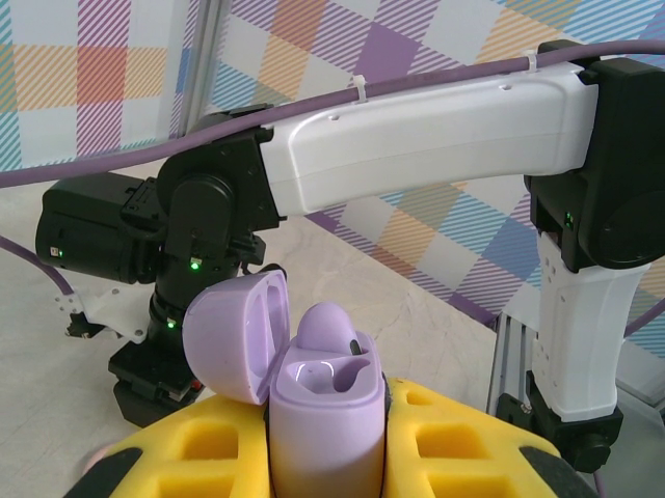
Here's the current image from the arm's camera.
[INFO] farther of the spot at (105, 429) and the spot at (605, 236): spot at (105, 429)
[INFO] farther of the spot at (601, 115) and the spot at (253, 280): spot at (601, 115)
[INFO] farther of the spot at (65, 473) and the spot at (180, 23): spot at (180, 23)
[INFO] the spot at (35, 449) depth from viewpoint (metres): 0.32
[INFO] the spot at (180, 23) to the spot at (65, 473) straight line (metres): 0.71
